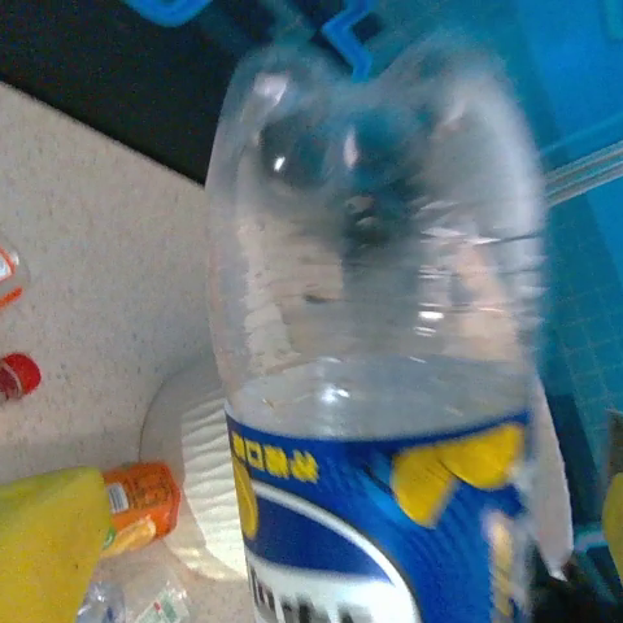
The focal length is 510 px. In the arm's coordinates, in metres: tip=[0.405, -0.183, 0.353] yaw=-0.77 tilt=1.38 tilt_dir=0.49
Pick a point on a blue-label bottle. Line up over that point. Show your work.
Blue-label bottle: at (374, 338)
Where the gripper would land: (354, 496)
Error right in the picture ≈ -0.014 m, ignoring height (the point only appears right of the landing spot because of the viewpoint)
Error up in the picture ≈ 0.023 m
Picture right, in the arm's axes = (cos(yaw), sin(yaw)) = (cos(-0.77), sin(-0.77)) = (0.718, -0.696)
Picture up, in the arm's axes = (-sin(yaw), cos(yaw)) = (0.696, 0.718)
Move = error right × picture right + error up × picture up = -0.014 × (0.718, -0.696) + 0.023 × (0.696, 0.718) = (0.006, 0.026) m
New position = tip + move = (0.405, -0.183) + (0.006, 0.026) = (0.411, -0.157) m
Length of the move = √(0.006² + 0.026²) = 0.027 m
Lined up before moving (within 0.02 m)? 0.027 ≥ 0.02, so no
